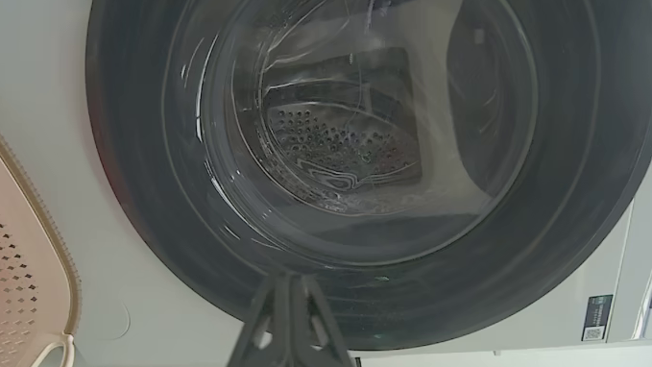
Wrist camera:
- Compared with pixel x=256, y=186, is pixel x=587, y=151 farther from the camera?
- no
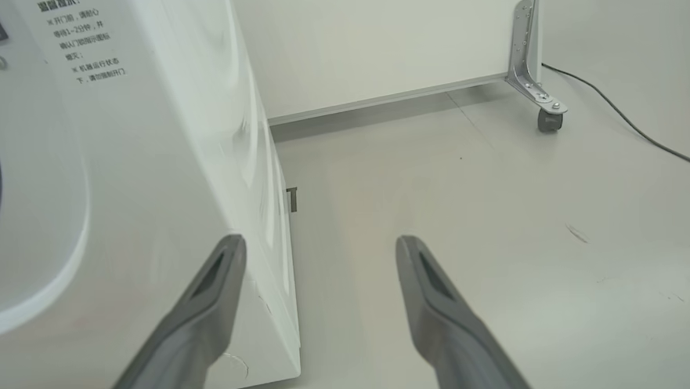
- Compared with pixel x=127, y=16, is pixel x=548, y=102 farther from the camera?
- yes
